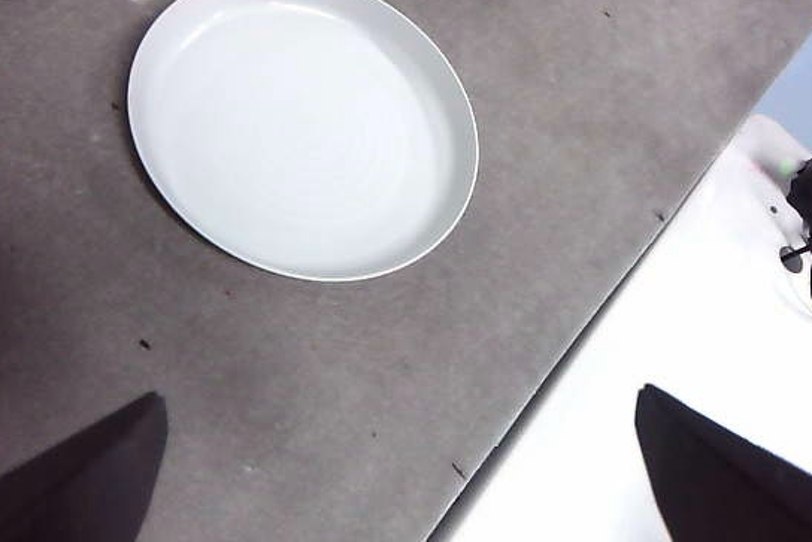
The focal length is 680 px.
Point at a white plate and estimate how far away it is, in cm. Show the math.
Location: (300, 123)
Endpoints: (138, 50), (469, 202)
Size in the image = √((469 - 138)² + (202 - 50)²) = 364 px
Real size ≈ 18.8 cm
Depth = focal length · real size / size in the image = 680 · 18.8 / 364 = 35.1 cm
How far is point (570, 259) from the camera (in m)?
0.405
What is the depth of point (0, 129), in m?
0.315
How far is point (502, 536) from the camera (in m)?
0.327
